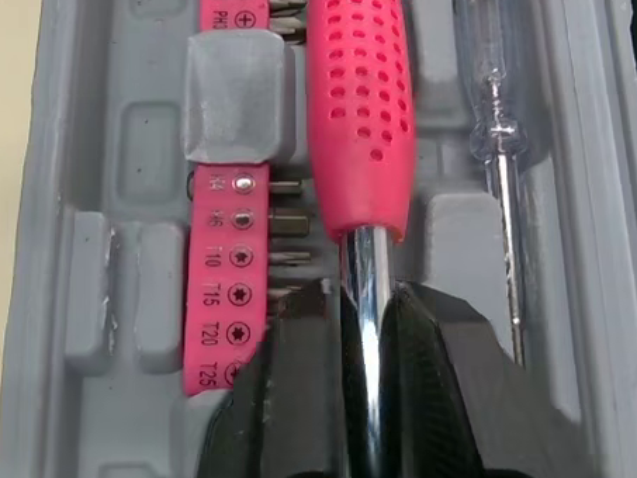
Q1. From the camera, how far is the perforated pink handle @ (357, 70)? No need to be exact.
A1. Roughly 107 mm.

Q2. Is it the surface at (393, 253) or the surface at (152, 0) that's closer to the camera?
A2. The surface at (393, 253).

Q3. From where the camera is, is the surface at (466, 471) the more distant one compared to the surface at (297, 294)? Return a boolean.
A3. False

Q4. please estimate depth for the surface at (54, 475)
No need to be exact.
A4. Roughly 101 mm.

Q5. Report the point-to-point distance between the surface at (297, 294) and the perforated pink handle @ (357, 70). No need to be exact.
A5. Roughly 46 mm.

